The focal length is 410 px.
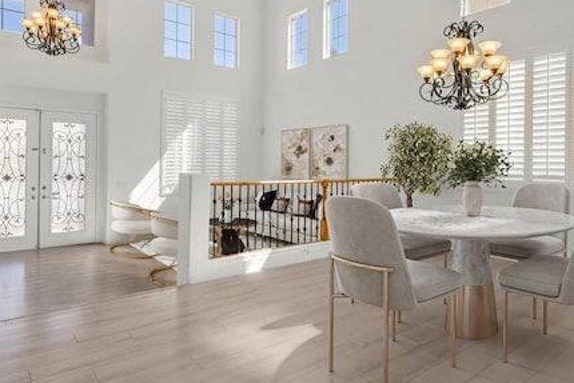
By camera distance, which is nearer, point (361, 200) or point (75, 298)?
point (361, 200)

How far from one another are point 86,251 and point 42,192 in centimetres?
120

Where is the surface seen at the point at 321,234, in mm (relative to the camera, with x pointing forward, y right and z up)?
(5904, 476, -588)

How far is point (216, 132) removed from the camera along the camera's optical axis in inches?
330

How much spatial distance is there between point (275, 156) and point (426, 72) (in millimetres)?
5166

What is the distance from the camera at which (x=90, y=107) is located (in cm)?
699

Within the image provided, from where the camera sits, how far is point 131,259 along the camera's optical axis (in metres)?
6.11

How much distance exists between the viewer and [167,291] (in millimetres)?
4025

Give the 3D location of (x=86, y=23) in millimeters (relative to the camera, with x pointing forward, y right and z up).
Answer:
(7000, -3503, 2938)

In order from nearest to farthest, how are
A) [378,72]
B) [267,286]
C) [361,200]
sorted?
[361,200] < [267,286] < [378,72]

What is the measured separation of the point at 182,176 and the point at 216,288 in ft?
3.92

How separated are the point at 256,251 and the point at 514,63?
3.91 metres

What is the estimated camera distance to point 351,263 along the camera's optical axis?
7.75ft

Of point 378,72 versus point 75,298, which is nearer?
point 75,298

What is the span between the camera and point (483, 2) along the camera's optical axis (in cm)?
541

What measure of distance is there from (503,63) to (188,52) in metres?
6.03

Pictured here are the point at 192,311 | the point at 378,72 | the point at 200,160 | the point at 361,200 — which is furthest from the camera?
the point at 200,160

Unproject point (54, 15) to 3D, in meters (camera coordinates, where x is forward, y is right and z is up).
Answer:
(4.96, -2.89, 2.19)

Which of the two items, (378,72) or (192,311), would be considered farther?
(378,72)

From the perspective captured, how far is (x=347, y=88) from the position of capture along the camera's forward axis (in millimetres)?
7226

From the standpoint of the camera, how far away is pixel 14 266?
18.2ft

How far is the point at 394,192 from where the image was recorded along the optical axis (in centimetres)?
413

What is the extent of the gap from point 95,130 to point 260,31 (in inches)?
163
